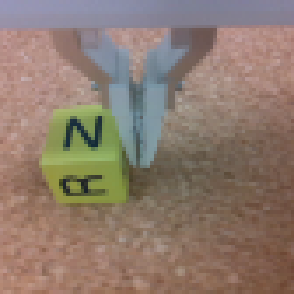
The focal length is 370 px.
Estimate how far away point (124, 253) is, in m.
0.164
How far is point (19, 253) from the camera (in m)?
0.168
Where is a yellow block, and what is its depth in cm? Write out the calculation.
Location: (85, 159)
Edges: (43, 154), (124, 154)
Apparent span = 124 − 43 = 81 px
Physical span ≈ 4.0 cm
Distance from the camera = focal length × physical span / apparent span = 370 × 4.0 / 81 = 18.3 cm
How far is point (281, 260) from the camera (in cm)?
15.7
